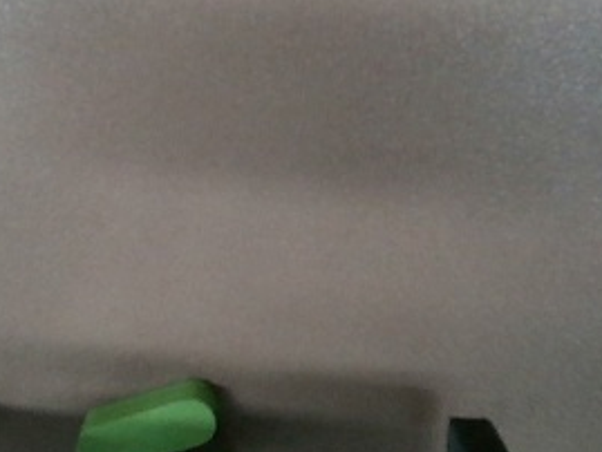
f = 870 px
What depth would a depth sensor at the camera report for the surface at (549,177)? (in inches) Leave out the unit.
5.9
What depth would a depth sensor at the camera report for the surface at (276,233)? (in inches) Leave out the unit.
5.8
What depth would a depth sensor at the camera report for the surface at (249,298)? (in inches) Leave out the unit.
5.9
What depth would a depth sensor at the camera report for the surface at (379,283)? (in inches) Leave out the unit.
6.0
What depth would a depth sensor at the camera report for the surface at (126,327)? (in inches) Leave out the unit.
5.9
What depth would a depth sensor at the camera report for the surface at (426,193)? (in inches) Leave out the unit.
5.9
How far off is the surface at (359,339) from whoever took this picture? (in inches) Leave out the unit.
6.1
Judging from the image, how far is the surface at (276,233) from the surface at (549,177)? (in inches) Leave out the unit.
1.9
